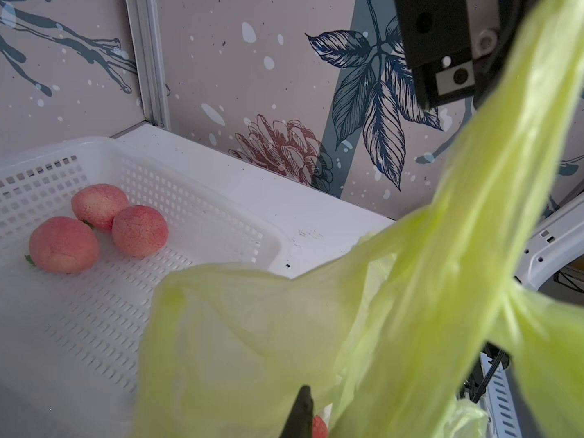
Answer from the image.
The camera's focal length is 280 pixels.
The image puts the peach at pixel x=63, y=242 at a depth of 13.0 inches.
The distance from the fingertips to the white basket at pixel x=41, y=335 is 15.5 inches.
The side offset from the fingertips to the peach at pixel x=63, y=242 works out to 12.6 inches left.
